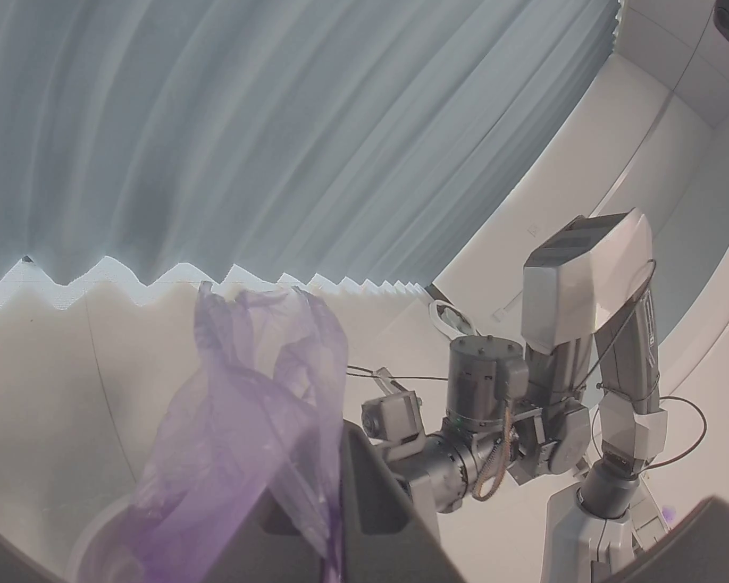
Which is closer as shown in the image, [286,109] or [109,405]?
[109,405]

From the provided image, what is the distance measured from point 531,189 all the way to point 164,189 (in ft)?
7.966

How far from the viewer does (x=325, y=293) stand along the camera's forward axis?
1.270 m

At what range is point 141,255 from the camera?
1.804ft

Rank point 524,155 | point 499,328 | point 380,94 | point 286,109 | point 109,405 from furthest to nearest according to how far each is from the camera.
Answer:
1. point 499,328
2. point 524,155
3. point 380,94
4. point 286,109
5. point 109,405

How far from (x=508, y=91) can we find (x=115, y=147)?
144.0 cm

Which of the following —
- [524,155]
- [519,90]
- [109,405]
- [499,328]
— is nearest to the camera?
[109,405]

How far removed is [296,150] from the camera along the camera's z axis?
24.05 inches

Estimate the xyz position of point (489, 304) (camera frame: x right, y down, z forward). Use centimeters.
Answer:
(105.4, 11.3, 224.3)

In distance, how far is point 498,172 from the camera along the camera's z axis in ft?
5.182

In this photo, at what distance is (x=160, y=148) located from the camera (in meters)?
0.422

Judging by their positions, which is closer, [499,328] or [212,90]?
[212,90]

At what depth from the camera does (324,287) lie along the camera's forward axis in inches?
50.63

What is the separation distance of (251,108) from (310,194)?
342 millimetres

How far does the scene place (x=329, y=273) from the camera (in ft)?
4.136

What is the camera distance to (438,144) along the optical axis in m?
1.024

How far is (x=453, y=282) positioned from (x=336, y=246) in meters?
1.518

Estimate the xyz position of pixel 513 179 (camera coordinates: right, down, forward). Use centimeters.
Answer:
(112.9, -81.5, 186.9)

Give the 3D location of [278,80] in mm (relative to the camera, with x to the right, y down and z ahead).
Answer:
(-167, -441, 464)

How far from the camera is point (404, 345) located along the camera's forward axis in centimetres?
136.7

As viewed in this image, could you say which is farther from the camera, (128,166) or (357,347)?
(357,347)

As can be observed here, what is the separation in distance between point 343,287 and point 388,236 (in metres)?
0.347

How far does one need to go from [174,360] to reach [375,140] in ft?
2.620
